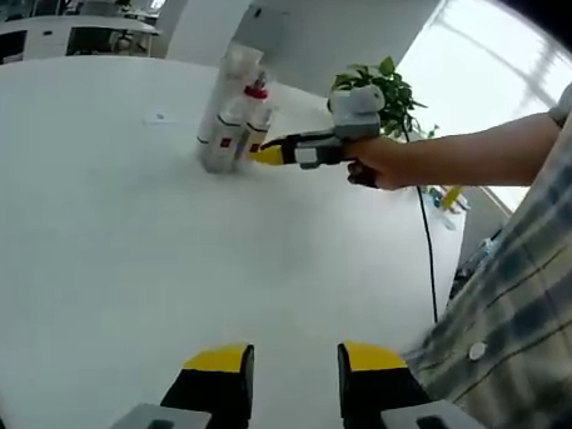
The photo places the round white table at column 105, row 257 at a depth of 19.9 cm.
The spot at pixel column 351, row 247 and the round white table at column 105, row 257 sit about 32.7 cm from each other.
The camera sees the spot at pixel column 100, row 85 at a depth of 44.5 cm.
Between the spot at pixel column 386, row 13 and the spot at pixel column 192, row 292, the one closer to the camera is the spot at pixel column 192, row 292.
